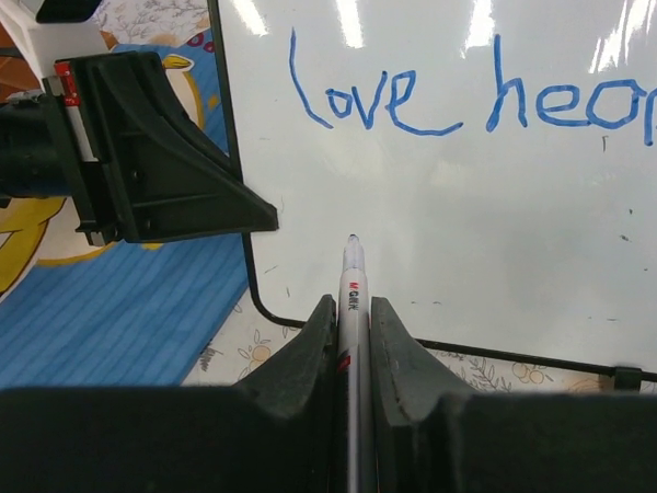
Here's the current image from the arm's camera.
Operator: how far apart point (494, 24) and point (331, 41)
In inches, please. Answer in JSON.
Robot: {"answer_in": 2.9}
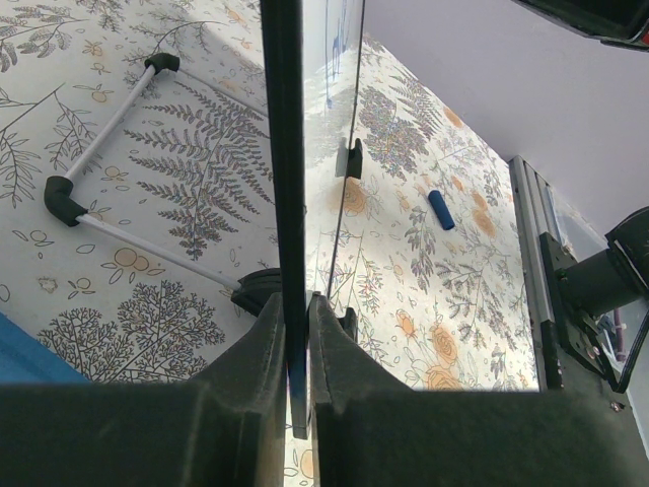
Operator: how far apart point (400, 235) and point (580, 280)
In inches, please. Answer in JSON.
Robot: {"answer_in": 9.8}
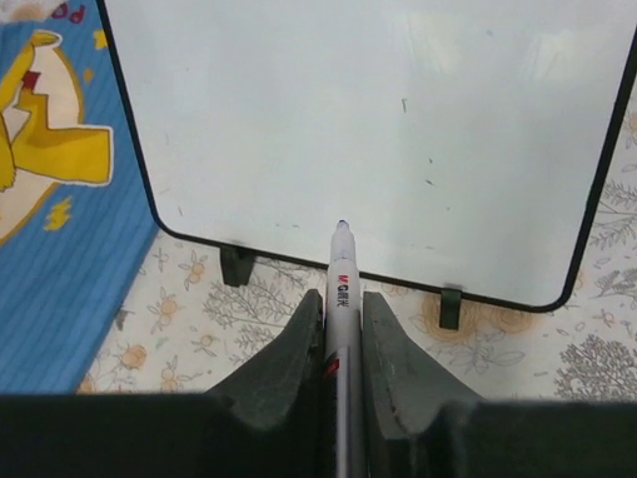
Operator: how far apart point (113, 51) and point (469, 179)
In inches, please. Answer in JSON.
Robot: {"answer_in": 9.2}
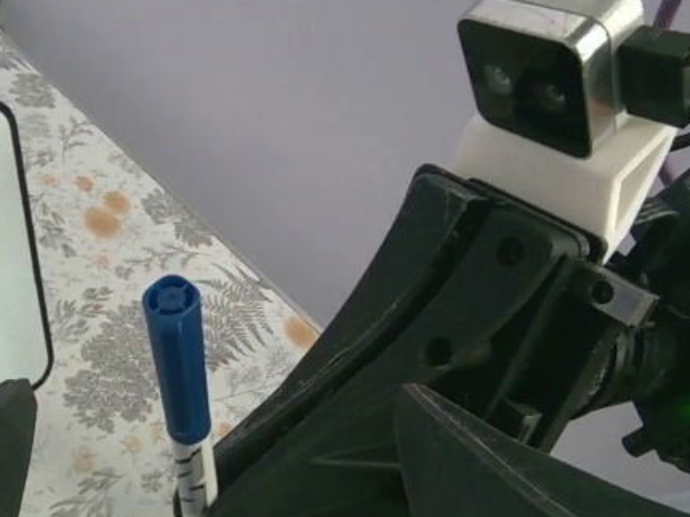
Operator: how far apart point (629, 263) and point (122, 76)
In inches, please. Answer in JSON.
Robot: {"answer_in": 27.5}
